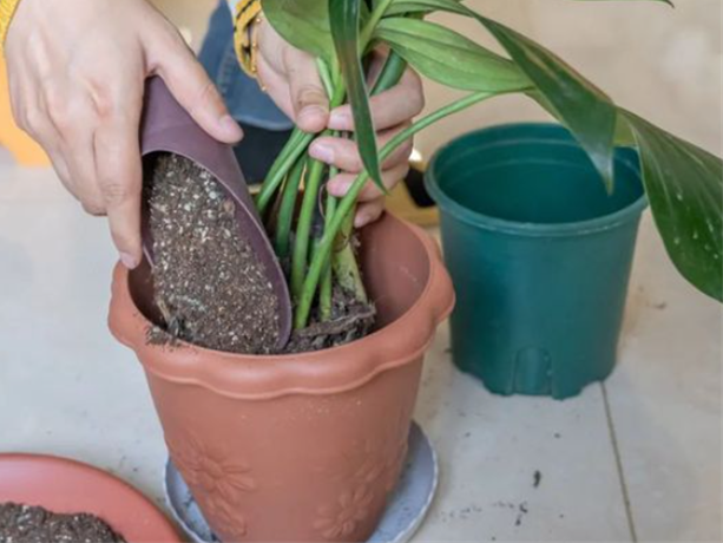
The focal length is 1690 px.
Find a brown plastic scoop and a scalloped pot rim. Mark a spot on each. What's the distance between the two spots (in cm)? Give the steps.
Brown plastic scoop: pixel (223, 169), depth ≈ 98.8 cm
Scalloped pot rim: pixel (297, 366), depth ≈ 96.8 cm
Difference in the image plane ≈ 12.1 cm
Depth difference = 98.8 − 96.8 = 2.0 cm
Straight-line distance = √(difference in the image plane² + depth difference²) = √(12.1² + 2.0²) = 12.3 cm
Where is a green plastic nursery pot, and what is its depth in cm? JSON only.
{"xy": [534, 256], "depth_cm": 117.5}
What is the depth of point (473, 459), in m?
1.19
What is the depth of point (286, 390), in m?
0.97
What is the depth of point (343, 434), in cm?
100.3
